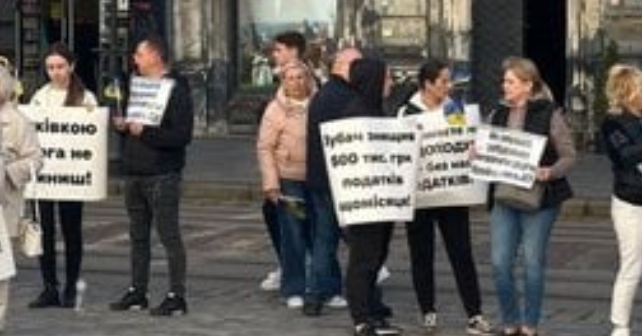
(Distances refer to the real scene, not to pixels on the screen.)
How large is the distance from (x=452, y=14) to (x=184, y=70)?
4124 mm

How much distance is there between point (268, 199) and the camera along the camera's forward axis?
13.8 m

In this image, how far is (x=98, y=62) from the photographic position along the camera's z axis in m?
30.2

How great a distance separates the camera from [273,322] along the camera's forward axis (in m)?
12.8

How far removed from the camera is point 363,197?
12092 millimetres

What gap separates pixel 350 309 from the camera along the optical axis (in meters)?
12.1

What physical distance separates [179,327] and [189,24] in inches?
665

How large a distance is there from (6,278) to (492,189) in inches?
116

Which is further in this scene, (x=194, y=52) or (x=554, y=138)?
(x=194, y=52)

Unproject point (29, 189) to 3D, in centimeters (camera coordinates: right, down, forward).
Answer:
(-188, 14, 1324)

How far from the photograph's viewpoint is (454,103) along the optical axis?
12.8 meters

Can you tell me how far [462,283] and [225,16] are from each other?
17042mm

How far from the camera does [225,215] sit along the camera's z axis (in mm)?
20268

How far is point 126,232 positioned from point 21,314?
16.0 ft

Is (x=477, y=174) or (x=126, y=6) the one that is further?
(x=126, y=6)

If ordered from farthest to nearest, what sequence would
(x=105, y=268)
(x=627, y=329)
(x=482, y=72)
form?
1. (x=482, y=72)
2. (x=105, y=268)
3. (x=627, y=329)

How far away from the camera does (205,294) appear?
14214 millimetres

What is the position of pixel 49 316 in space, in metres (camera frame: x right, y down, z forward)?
(-1.72, 0.95, 13.09)

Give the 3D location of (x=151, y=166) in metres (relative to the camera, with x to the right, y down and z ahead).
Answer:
(-1.09, -0.01, 13.21)

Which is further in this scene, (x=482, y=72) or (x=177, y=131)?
(x=482, y=72)

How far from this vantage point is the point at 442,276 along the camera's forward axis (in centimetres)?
1538

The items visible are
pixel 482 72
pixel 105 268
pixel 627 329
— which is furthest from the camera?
pixel 482 72

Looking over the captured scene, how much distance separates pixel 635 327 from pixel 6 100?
411 cm
